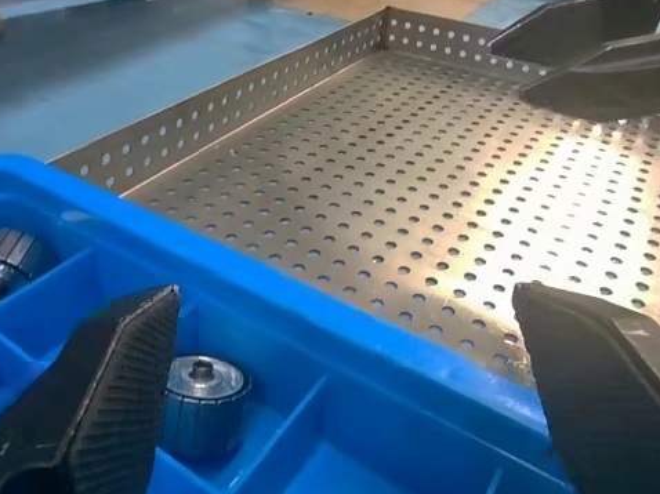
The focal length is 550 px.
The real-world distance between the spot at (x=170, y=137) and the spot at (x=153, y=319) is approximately 29.1 centimetres.
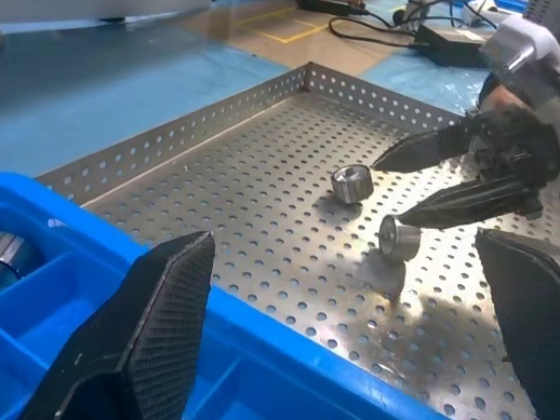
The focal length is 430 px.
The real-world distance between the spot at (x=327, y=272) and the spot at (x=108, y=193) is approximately 18.9 centimetres.
